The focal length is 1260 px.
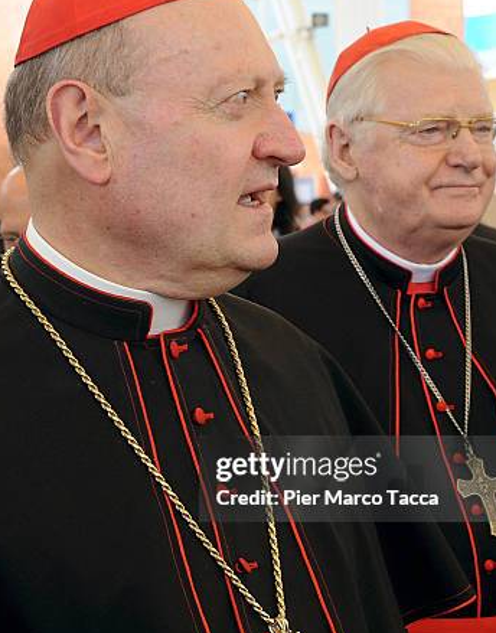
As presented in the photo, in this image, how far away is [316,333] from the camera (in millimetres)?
2743

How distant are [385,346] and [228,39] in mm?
1101

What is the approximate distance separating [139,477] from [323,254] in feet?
4.06

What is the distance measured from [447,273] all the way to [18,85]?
4.06ft

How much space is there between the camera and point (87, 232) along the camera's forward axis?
177cm

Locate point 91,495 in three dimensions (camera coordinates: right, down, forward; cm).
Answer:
(-21, 24, 168)

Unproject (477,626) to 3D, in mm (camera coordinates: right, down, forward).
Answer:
(448, 604, 2463)

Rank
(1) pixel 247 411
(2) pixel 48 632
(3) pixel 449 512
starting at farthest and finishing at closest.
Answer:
1. (3) pixel 449 512
2. (1) pixel 247 411
3. (2) pixel 48 632

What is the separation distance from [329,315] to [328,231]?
0.82 feet

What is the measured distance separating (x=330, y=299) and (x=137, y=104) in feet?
3.80

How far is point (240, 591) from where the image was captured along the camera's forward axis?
1.72m

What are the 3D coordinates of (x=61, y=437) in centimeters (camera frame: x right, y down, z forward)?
(-25, 16, 171)

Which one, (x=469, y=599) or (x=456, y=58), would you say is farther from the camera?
(x=456, y=58)

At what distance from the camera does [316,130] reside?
1382 cm

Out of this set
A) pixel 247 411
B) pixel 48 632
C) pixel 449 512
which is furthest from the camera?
pixel 449 512

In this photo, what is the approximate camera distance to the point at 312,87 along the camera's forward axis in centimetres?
1333

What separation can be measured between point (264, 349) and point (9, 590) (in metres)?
0.60

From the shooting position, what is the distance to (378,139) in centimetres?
269

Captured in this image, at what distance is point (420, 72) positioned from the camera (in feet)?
8.78

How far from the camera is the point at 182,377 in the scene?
72.1 inches

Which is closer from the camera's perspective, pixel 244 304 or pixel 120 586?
pixel 120 586

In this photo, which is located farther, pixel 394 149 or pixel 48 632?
pixel 394 149

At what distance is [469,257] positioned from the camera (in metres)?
2.86
